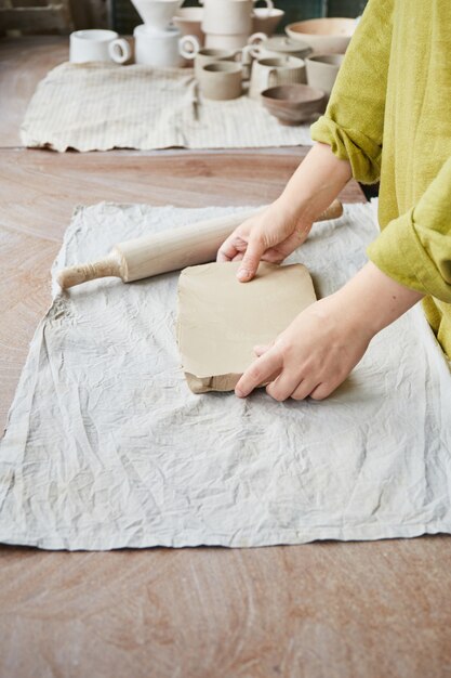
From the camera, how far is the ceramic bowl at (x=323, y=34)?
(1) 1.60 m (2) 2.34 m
(2)
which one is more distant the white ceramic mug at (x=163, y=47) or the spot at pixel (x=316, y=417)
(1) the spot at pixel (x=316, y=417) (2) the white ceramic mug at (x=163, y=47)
(2)
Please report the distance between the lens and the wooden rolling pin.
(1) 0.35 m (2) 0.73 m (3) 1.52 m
(3)
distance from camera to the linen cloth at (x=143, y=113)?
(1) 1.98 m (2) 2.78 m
(1)
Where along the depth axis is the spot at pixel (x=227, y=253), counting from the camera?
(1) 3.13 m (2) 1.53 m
(2)
